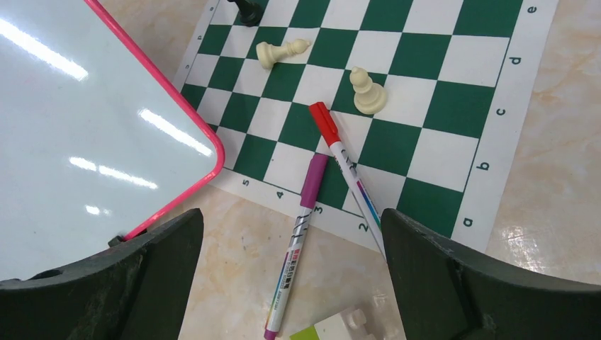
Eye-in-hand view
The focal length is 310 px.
Input: Suppose a hand presses on the camera-view right side of the upright pawn at (368, 92) and shoves it sideways; will the upright pawn at (368, 92) go toward the gripper or away from the gripper?
Output: toward the gripper
Input: Reading the image line by line, starting at the top like a page of text, which of the upright pawn at (368, 92) or the purple marker at (298, 241) comes later?
Output: the purple marker
